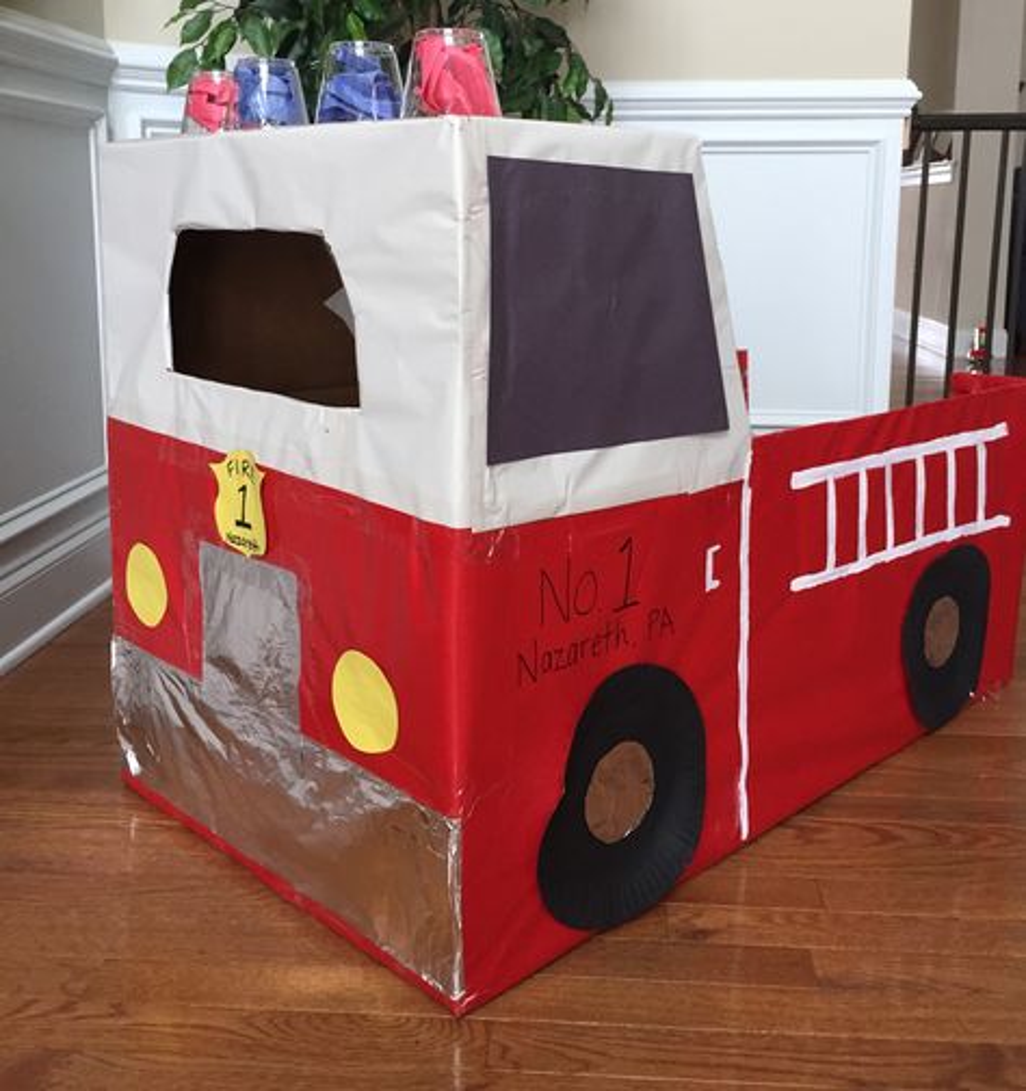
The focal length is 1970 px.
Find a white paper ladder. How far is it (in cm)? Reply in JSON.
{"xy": [888, 498], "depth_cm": 204.6}
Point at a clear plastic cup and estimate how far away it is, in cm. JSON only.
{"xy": [451, 74], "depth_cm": 172.6}
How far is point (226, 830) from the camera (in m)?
1.920
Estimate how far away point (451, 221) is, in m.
1.538
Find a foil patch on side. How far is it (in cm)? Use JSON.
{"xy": [286, 776], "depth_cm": 181.0}
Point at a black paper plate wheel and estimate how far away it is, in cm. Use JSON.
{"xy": [637, 780], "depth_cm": 179.8}
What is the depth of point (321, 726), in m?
1.753
